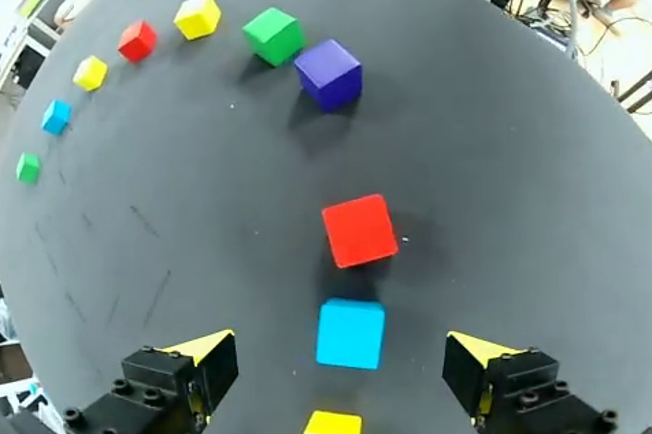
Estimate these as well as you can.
The image puts the red cube at (362, 232) at a depth of 13.5 cm.
The red cube at (362, 232) is approximately 3.0 cm in width.
